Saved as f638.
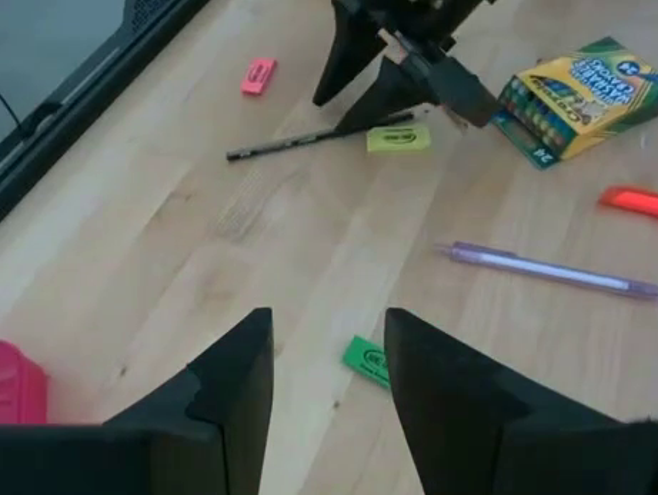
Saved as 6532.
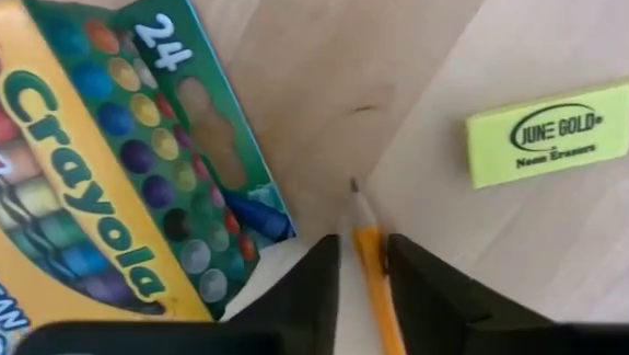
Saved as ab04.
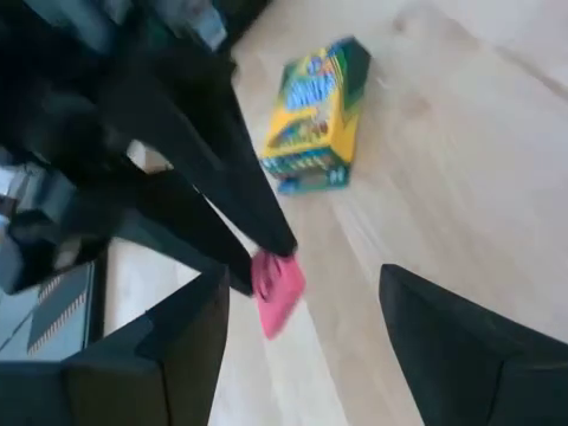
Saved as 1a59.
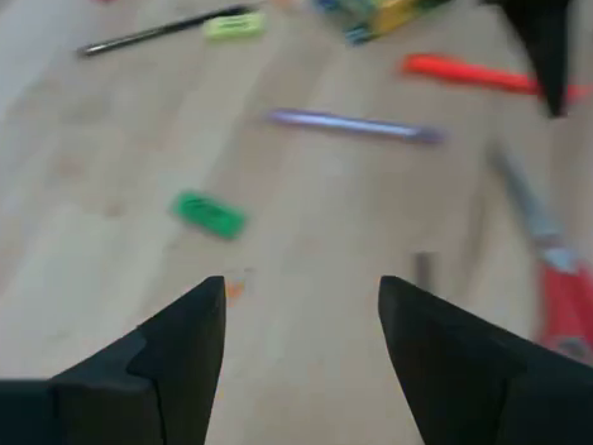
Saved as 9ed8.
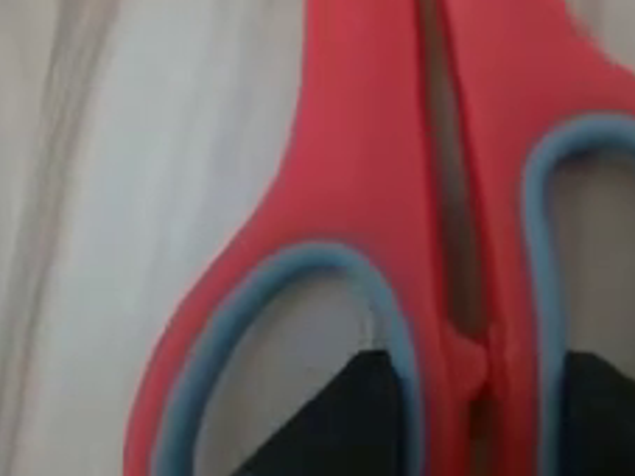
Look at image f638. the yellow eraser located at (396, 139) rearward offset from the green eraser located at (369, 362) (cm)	9.6
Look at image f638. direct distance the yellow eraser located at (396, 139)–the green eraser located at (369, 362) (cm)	18.6
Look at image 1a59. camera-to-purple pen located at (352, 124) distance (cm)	32.1
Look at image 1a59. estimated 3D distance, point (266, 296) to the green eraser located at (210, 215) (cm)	6.8
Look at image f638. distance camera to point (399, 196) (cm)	35.3
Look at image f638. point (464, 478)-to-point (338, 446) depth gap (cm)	19.4
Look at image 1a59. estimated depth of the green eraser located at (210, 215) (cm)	28.1
